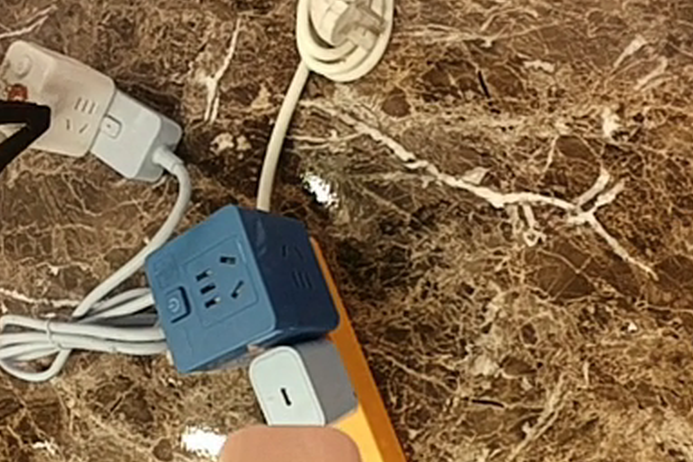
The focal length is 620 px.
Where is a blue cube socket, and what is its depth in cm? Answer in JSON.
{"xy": [236, 283], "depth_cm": 26.1}
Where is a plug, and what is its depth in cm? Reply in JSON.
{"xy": [301, 383], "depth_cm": 26.5}
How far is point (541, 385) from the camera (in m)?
0.288
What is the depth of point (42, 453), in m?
0.447
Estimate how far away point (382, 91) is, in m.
0.329
